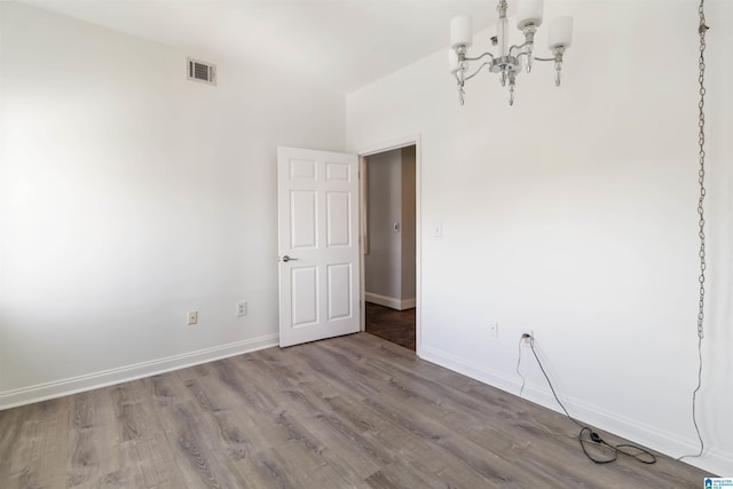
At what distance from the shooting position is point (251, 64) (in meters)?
3.35

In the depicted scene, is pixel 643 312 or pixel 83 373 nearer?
pixel 643 312

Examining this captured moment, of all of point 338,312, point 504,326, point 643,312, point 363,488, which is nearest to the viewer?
point 363,488

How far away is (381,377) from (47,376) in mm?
2419

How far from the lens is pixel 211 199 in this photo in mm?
3250

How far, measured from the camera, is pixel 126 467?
186 centimetres

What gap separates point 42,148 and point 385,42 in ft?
8.53

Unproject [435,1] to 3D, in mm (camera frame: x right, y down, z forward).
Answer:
(452, -1586, 2375)

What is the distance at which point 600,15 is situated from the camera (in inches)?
83.1

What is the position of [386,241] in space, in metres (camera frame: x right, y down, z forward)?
(0.30, -0.05, 5.40)

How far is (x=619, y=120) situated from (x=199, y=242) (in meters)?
3.19

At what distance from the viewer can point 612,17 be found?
207 cm

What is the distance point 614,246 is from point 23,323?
384 centimetres

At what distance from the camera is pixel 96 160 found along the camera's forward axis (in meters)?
2.71

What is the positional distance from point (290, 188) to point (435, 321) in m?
1.86

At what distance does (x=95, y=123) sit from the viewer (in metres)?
2.70

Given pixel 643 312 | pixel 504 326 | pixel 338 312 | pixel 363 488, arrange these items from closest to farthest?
1. pixel 363 488
2. pixel 643 312
3. pixel 504 326
4. pixel 338 312

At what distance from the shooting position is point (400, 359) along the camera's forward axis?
329 cm

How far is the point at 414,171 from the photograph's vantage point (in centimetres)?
529

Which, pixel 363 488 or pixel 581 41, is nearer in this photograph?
pixel 363 488

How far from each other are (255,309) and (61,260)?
1.55m

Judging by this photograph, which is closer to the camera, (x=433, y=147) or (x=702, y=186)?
(x=702, y=186)

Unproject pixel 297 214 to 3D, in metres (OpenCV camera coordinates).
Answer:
(-0.69, -0.30, 3.62)
